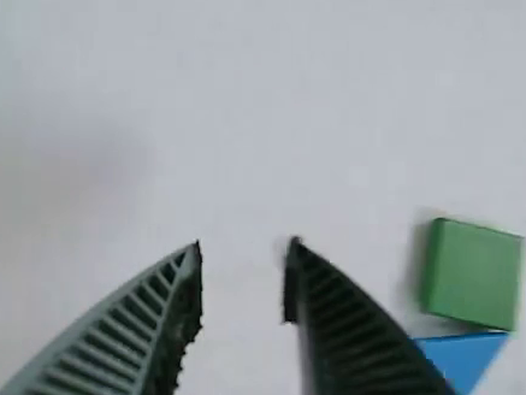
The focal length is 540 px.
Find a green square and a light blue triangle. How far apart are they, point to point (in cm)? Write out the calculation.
Green square: pixel (472, 261), depth ≈ 20.5 cm
Light blue triangle: pixel (462, 358), depth ≈ 19.8 cm
Offset across the image ≈ 3.4 cm
Depth offset = 20.5 - 19.8 = 0.7 cm
Distance = sqrt(offset across the image^2 + depth offset^2) = sqrt(3.4^2 + 0.7^2) = 3.5 cm
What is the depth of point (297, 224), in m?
0.207
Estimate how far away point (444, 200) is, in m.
0.217
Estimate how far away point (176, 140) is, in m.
0.209
